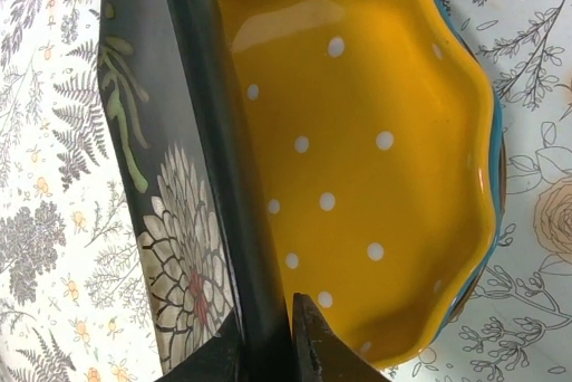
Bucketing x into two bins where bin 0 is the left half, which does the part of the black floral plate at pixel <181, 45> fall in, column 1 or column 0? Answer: column 0
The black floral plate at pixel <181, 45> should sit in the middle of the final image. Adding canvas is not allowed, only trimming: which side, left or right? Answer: right
